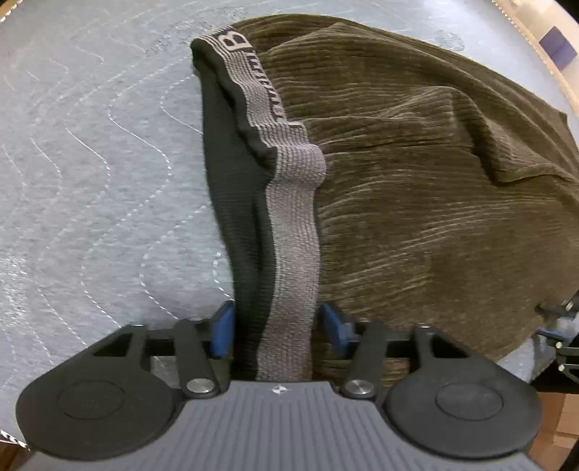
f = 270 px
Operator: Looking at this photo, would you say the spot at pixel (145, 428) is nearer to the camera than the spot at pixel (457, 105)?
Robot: Yes.
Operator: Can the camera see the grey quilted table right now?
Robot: Yes.
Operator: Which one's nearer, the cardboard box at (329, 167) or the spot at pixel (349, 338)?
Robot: Can't see any cardboard box.
